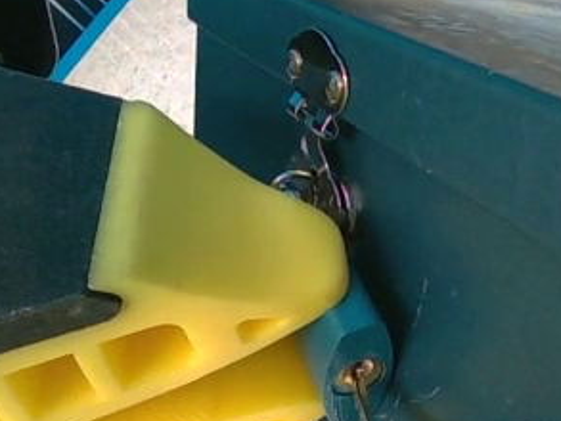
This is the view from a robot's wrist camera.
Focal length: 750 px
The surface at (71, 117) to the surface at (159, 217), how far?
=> 0.022 m
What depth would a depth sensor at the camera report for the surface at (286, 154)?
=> 0.143 m
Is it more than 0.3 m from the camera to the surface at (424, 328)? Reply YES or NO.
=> NO
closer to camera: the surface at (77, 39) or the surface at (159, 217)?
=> The surface at (159, 217)
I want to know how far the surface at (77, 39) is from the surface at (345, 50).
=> 0.720 m
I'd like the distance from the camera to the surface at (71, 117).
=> 0.107 m
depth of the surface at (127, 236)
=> 0.092 m
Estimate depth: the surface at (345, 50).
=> 0.110 m
